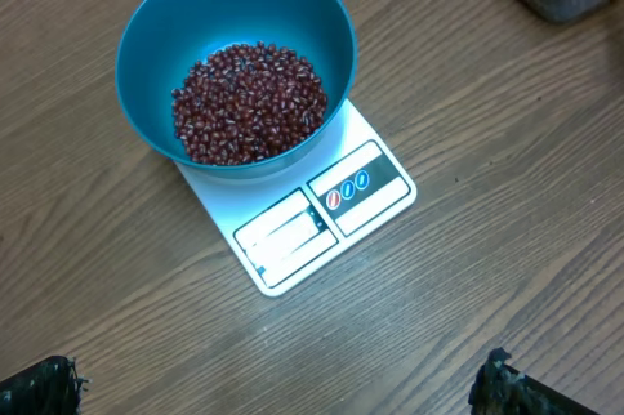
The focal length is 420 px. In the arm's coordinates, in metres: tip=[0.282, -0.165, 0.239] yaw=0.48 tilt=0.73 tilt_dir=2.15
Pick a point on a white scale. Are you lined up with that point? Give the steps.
White scale: at (295, 214)
Where the gripper would land if lowered straight down: (306, 358)
Offset right in the image: about -0.007 m
Offset up in the image: about 0.114 m
Image right, in the arm's axes = (cos(yaw), sin(yaw)) = (cos(0.48), sin(0.48)) = (0.887, 0.462)
Image up, in the arm's axes = (-sin(yaw), cos(yaw)) = (-0.462, 0.887)
Move = offset right * image right + offset up * image up = -0.007 * (0.887, 0.462) + 0.114 * (-0.462, 0.887) = (-0.059, 0.098) m
Goal = tip + move = (0.282, -0.165) + (-0.059, 0.098) = (0.223, -0.067) m
Length of the move = sqrt((-0.059)^2 + 0.098^2) = 0.114 m
Lined up (within 0.02 m)? 0.114 >= 0.02, so no
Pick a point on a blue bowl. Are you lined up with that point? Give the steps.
Blue bowl: at (178, 30)
Where the gripper would land if lowered straight down: (306, 358)
Offset right in the image: about -0.097 m
Offset up in the image: about 0.253 m
Image right, in the arm's axes = (cos(yaw), sin(yaw)) = (cos(0.48), sin(0.48)) = (0.887, 0.462)
Image up, in the arm's axes = (-sin(yaw), cos(yaw)) = (-0.462, 0.887)
Move = offset right * image right + offset up * image up = -0.097 * (0.887, 0.462) + 0.253 * (-0.462, 0.887) = (-0.203, 0.180) m
Goal = tip + move = (0.282, -0.165) + (-0.203, 0.180) = (0.079, 0.015) m
Length of the move = sqrt((-0.203)^2 + 0.180^2) = 0.271 m
Lined up (within 0.02 m)? 0.271 >= 0.02, so no
